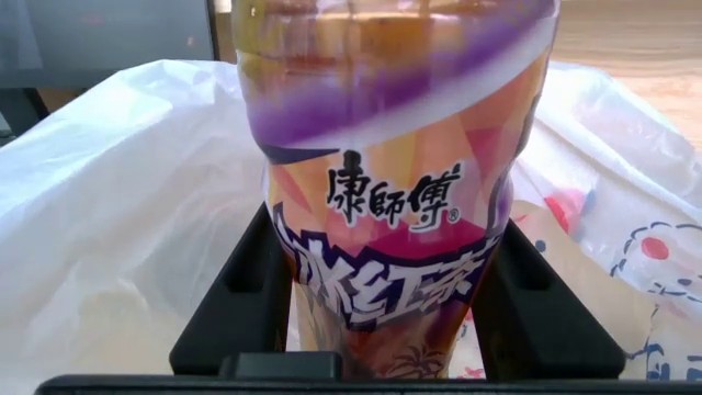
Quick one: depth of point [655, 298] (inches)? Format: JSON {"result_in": 6.4}
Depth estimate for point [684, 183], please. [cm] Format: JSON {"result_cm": 16.4}
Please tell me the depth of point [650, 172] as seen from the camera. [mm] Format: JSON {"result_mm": 170}
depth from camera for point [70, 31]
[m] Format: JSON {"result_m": 0.325}
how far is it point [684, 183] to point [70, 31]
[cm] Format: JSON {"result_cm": 46.3}
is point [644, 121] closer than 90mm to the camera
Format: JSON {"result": false}
